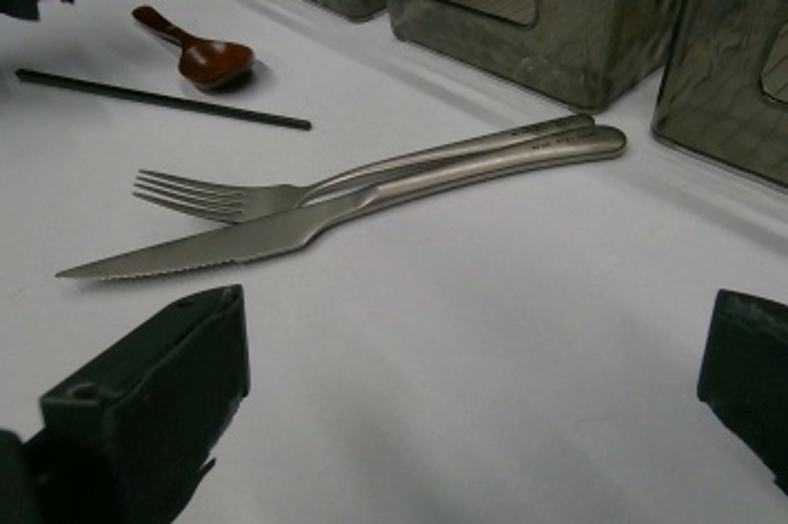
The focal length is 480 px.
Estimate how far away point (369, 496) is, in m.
0.124
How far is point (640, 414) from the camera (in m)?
0.128
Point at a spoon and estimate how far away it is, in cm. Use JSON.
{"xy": [216, 61], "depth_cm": 27.1}
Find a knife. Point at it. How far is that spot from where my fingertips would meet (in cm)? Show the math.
Where the fingertips would meet: pixel (461, 294), depth ≈ 11.2 cm
Knife: pixel (278, 234), depth ≈ 18.8 cm
Forward = object depth − fingertip depth = 18.8 − 11.2 = 7.6 cm
Right of the fingertips ≈ -6.5 cm
Down from the fingertips ≈ -1.9 cm
Straight-line distance = √(forward² + right² + down²) = √(7.6² + (-6.5)² + (-1.9)²) = 10.2 cm
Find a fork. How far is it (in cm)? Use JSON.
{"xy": [231, 205], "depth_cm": 20.3}
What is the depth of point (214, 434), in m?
0.078
